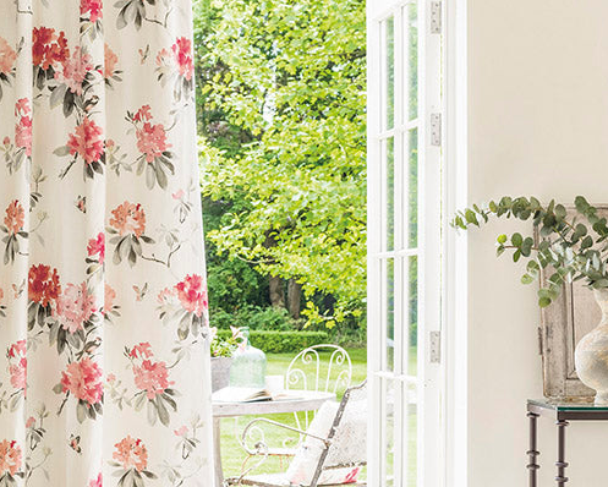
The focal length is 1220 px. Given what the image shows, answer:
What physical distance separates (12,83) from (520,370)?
6.21 ft

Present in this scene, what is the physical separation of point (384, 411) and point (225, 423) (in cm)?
523

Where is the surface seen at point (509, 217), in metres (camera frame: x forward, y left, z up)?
(4.07, -0.67, 0.09)

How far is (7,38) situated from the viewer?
380 centimetres

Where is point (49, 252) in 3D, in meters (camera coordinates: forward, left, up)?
(3.77, 0.80, -0.03)

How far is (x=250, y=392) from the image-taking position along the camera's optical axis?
18.6ft

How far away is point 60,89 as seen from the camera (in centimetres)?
378

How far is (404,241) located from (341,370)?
5046mm

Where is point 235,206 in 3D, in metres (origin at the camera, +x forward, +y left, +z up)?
(10.43, 0.59, 0.32)

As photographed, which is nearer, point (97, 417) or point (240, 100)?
point (97, 417)

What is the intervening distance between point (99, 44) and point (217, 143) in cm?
675

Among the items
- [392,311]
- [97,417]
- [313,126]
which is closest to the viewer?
[97,417]

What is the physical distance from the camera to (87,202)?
3.73 metres

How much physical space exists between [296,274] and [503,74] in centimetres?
598

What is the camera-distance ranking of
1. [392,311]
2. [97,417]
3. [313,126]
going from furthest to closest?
1. [313,126]
2. [392,311]
3. [97,417]

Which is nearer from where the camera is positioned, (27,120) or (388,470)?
(27,120)

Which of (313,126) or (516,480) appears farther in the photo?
(313,126)

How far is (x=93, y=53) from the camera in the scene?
12.3ft

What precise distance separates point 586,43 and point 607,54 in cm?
8

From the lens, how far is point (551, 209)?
3.84 meters

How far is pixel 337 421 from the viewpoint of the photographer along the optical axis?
5.29 meters

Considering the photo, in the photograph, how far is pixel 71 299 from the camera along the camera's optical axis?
3.75 m

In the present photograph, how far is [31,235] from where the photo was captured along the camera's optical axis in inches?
148
